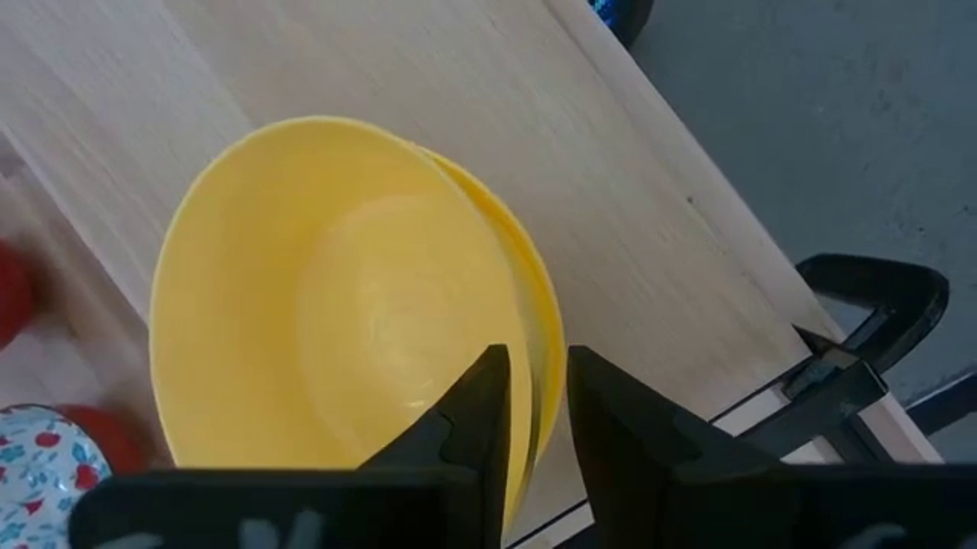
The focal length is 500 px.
In the gripper frame, how far must I translate up or down so I'm aligned with the patterned mini bowl at (66, 443)? (Unit: centimeters) Answer: down by 18.4
Identify whether the patterned mini bowl at (66, 443) is left or right of the gripper in the image. Answer: left
Q: lateral offset of the yellow bowl at (338, 295) from the end effector's fingertips. (Unit: centimeters) Answer: left by 5.8
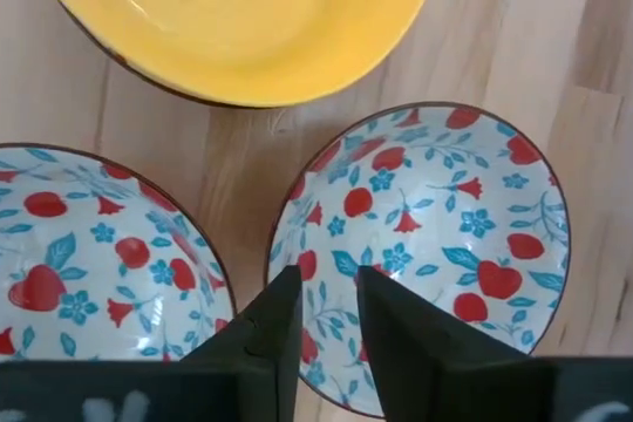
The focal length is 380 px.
In the gripper frame, how far must I translate up or down so I'm aligned with the yellow bowl at (206, 50)? (Unit: centimeters) Answer: up by 6.4
Identify whether the yellow bowl at (206, 50) is left or right of the gripper in the image. Answer: left
Q: lateral offset of the top floral bowl at (426, 201) from the end effector's fingertips. (Unit: centimeters) Answer: right by 5.1
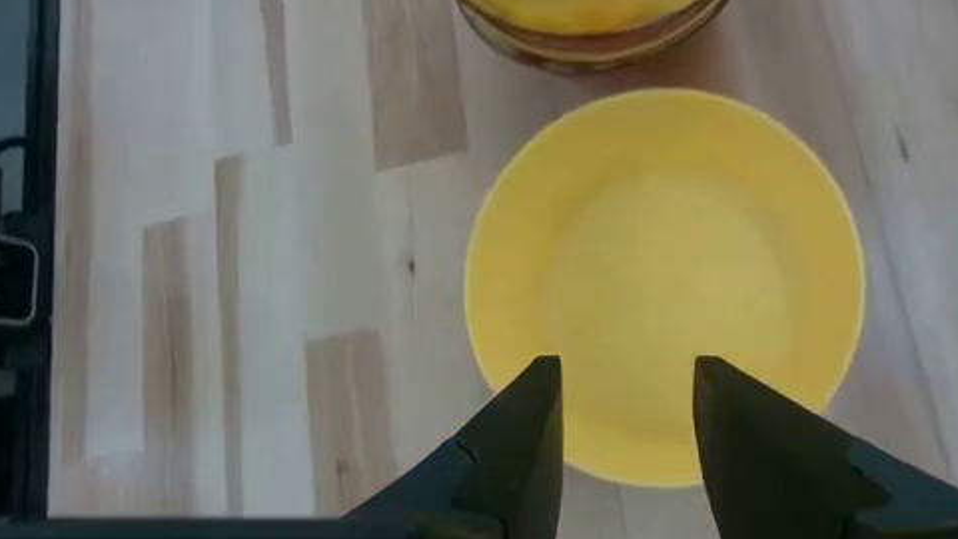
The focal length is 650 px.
Identify whether the yellow bowl at (667, 242) is left or right of the gripper in the image. Answer: right
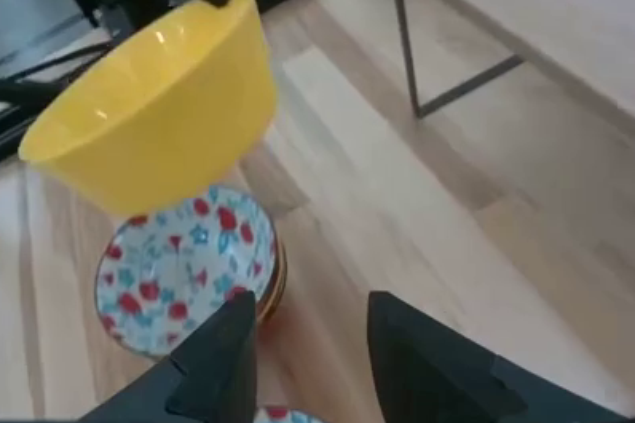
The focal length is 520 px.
Identify whether the yellow bowl at (158, 118) is left or right of the gripper in the image. Answer: left
